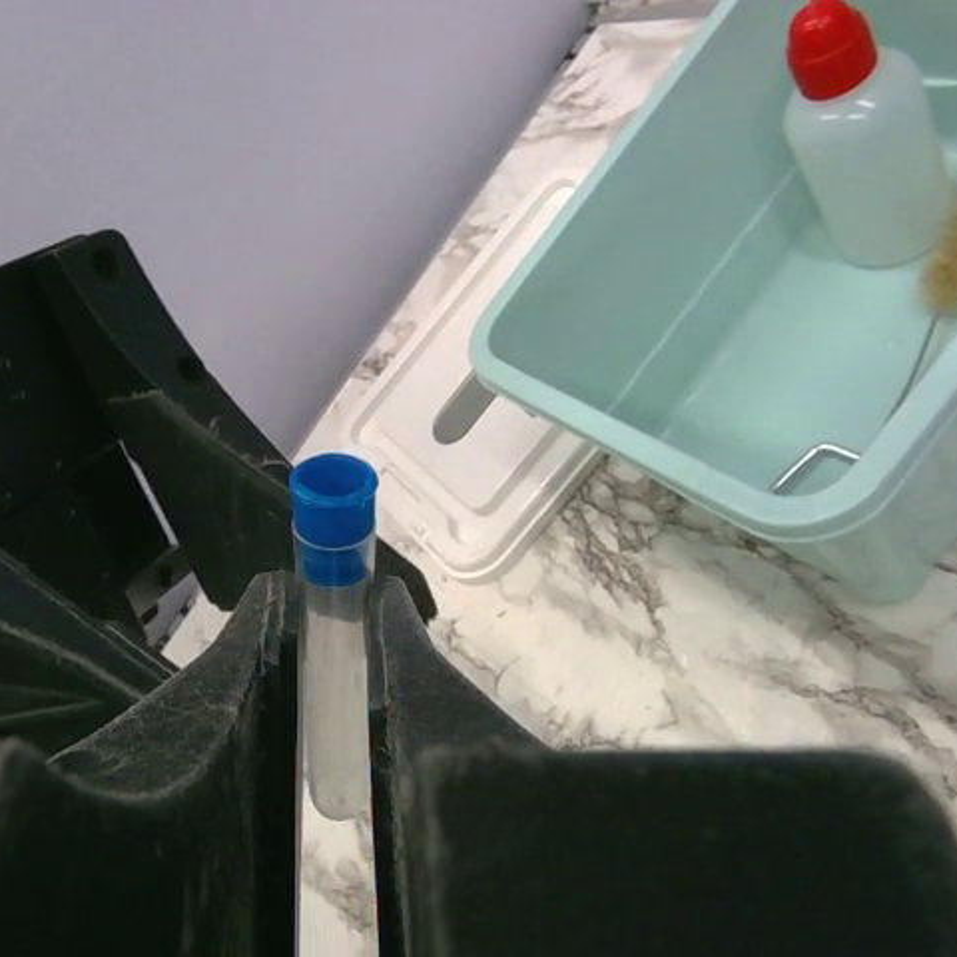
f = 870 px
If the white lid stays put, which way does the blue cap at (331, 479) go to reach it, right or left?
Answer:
right
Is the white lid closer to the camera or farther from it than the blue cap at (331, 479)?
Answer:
farther
